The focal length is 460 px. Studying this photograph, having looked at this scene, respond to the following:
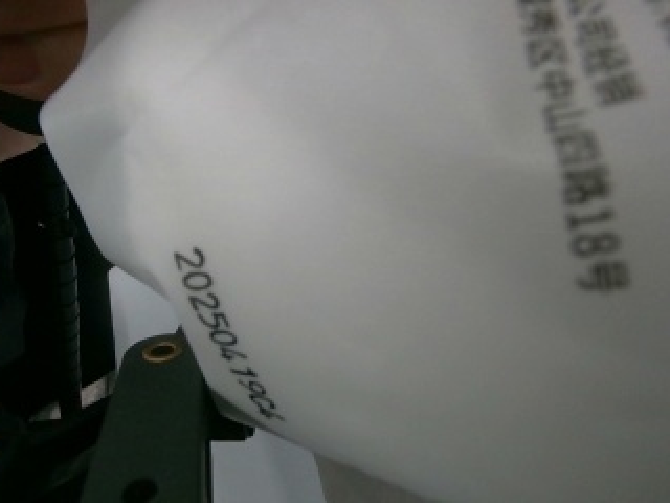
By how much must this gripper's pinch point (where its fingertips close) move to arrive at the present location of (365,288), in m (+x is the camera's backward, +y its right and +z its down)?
(0.056, 0.001, -0.002)

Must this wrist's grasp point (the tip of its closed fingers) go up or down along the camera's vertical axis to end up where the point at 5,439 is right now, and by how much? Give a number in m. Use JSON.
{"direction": "down", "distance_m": 0.023}

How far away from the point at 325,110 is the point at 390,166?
0.033 ft

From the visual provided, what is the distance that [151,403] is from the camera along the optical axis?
0.252 ft

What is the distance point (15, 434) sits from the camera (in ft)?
0.23

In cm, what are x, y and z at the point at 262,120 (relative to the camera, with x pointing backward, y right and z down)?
(-5.5, -0.9, -1.6)

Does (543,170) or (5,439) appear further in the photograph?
(5,439)

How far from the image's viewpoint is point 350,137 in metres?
0.05

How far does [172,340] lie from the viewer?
94mm

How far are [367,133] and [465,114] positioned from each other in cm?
1.1

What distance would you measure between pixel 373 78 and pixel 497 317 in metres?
0.03

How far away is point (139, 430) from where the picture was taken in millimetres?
71

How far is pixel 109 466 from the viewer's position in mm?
64

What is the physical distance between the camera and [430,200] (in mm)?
52

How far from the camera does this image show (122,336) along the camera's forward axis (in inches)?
12.60

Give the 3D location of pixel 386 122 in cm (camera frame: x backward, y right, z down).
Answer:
(-5.2, 0.6, -1.5)

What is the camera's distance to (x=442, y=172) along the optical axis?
2.00 inches

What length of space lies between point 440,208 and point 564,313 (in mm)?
17

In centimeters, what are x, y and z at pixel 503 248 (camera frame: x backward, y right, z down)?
(-5.0, 1.8, 0.0)

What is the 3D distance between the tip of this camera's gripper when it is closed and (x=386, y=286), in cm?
5.7
